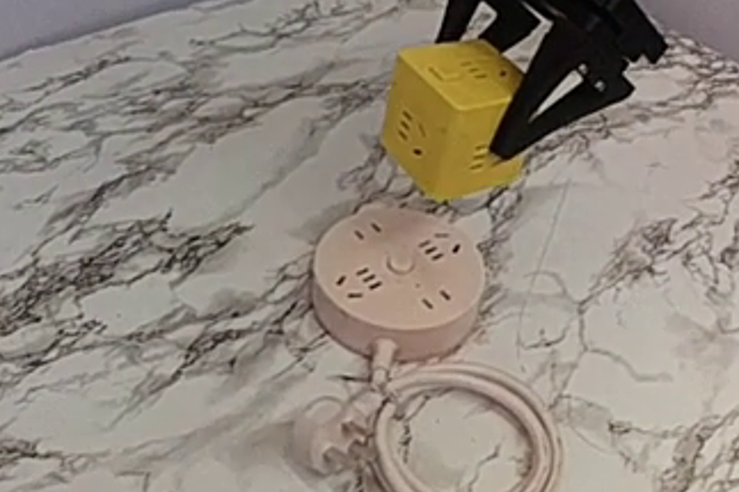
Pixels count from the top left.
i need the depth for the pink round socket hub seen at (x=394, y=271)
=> The pink round socket hub seen at (x=394, y=271) lies at roughly 44.2 centimetres from the camera.
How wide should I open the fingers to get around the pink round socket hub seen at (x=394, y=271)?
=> The pink round socket hub seen at (x=394, y=271) is approximately 9.6 centimetres in width.
